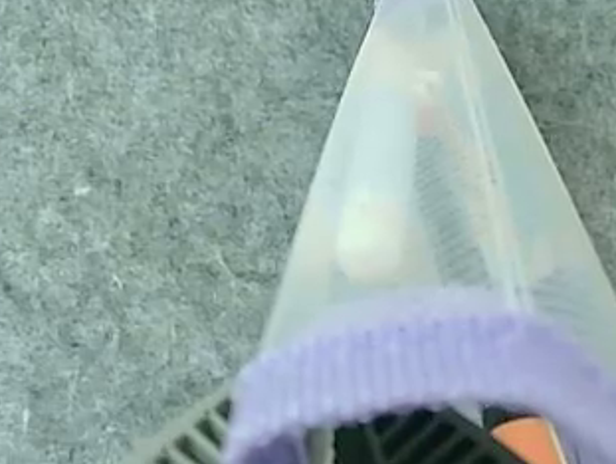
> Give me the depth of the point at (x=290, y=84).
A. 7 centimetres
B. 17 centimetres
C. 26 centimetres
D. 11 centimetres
C.
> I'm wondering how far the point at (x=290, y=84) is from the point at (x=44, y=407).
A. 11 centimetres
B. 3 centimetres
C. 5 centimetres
A.
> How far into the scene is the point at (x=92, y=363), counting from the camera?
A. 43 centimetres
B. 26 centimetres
B.
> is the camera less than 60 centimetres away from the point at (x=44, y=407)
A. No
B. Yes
B.
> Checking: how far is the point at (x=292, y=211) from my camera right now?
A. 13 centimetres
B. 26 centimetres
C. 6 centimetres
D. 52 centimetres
B.
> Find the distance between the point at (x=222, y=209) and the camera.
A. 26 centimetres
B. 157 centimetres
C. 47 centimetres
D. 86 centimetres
A.
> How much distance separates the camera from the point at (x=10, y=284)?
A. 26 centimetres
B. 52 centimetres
A.
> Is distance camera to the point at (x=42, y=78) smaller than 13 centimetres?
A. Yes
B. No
B.
